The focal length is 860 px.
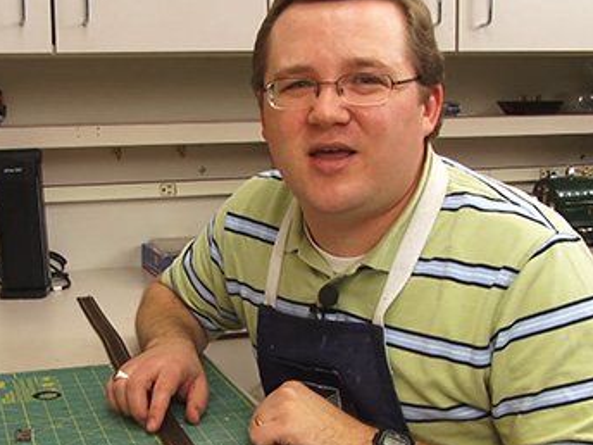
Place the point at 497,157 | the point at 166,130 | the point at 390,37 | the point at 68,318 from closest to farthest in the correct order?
the point at 390,37 → the point at 68,318 → the point at 166,130 → the point at 497,157

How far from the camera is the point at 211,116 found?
2.54 m

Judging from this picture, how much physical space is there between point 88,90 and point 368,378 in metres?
1.48

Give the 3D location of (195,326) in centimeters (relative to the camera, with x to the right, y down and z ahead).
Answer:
(-19, 19, 157)

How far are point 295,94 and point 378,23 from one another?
6.0 inches

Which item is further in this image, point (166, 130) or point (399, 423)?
point (166, 130)

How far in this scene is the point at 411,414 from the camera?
126 centimetres

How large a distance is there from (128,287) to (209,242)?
0.72 meters

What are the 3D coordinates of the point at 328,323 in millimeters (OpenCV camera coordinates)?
(47, 152, 1302)

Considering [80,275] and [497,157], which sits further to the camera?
[497,157]

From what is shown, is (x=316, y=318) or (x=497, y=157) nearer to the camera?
(x=316, y=318)

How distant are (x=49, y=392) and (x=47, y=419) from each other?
133 mm

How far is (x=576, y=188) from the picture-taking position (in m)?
2.58

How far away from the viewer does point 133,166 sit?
8.10 feet

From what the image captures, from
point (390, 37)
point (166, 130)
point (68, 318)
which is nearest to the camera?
point (390, 37)

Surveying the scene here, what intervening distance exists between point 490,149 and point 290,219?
5.15 ft

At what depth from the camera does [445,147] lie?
9.11ft

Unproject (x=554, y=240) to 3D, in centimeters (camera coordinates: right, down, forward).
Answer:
(34, 2, 118)

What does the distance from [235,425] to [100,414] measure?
0.68ft

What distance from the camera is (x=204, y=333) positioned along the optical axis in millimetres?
1588

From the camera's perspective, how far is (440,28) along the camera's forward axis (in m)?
2.33

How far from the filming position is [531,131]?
2.68 m

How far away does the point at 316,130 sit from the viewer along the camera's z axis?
1228 mm
